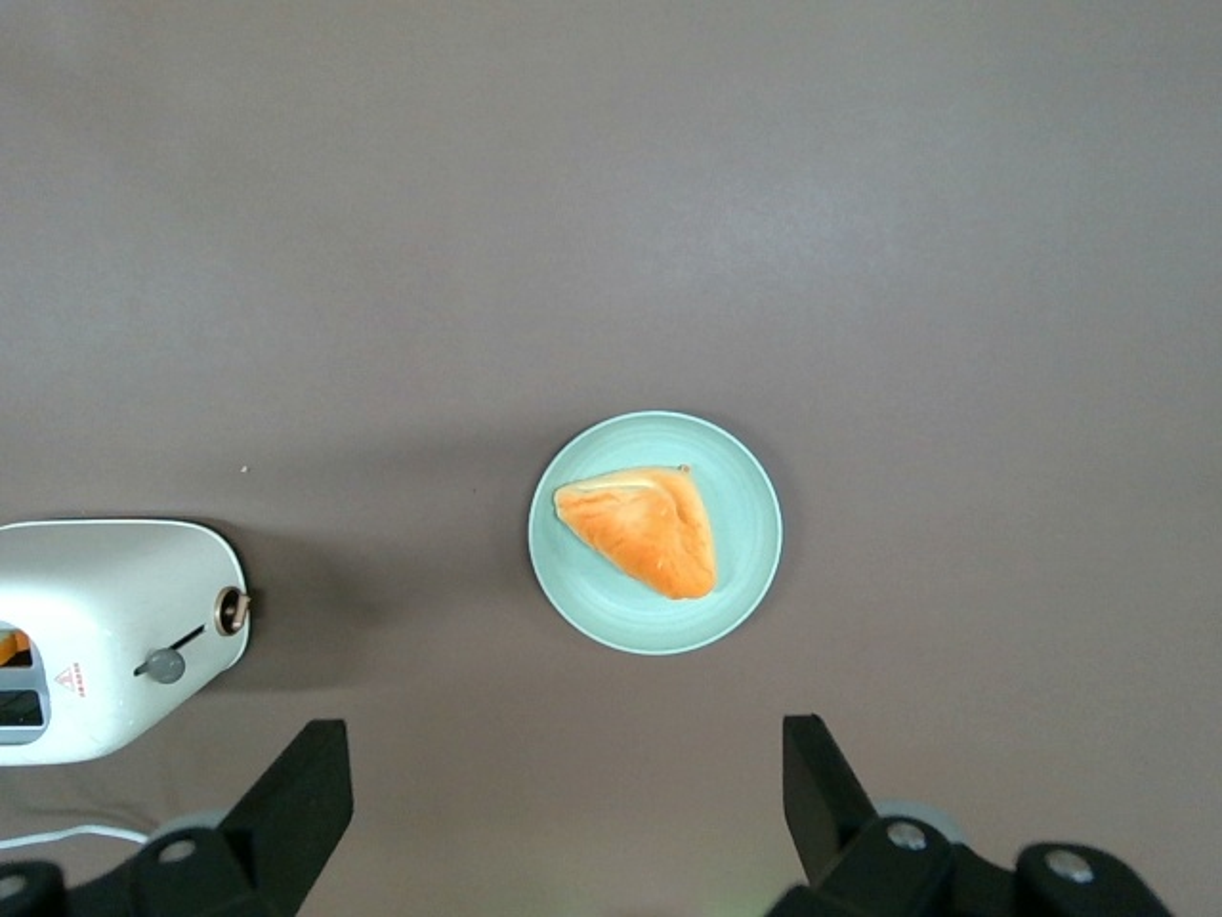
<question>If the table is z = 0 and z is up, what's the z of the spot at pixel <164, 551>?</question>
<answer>0.069 meters.</answer>
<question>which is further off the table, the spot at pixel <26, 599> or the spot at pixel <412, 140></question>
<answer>The spot at pixel <26, 599>.</answer>
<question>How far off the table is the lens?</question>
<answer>0.588 meters.</answer>
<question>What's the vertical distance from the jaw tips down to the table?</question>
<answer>0.446 meters.</answer>
